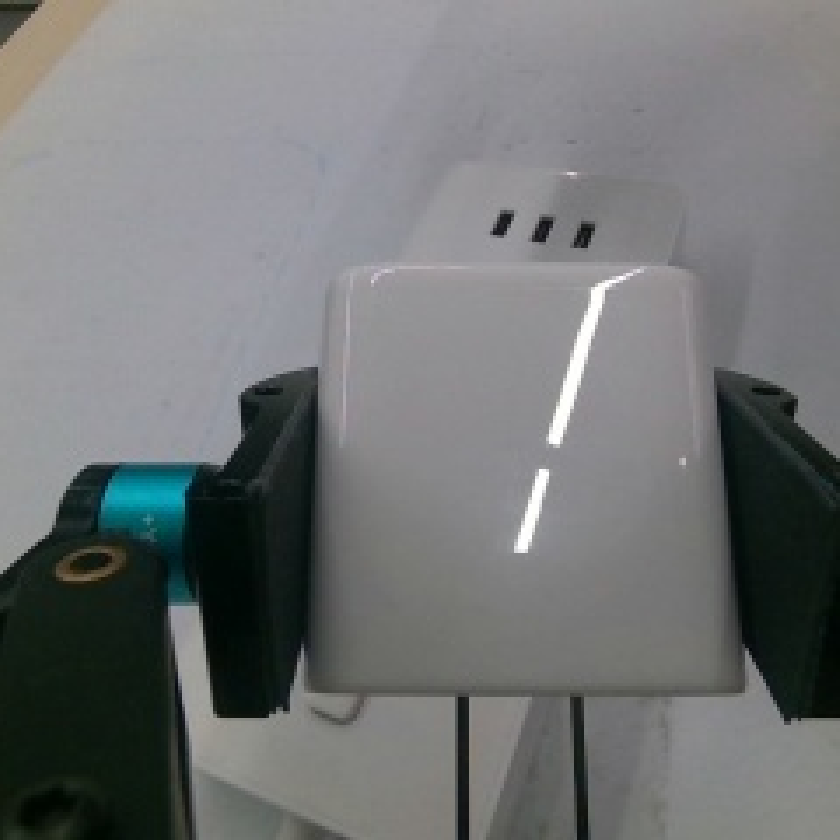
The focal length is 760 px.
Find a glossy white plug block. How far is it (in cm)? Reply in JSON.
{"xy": [519, 530], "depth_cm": 8.9}
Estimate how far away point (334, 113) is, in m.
0.36
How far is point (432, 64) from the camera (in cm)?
36.9
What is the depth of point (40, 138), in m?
0.39
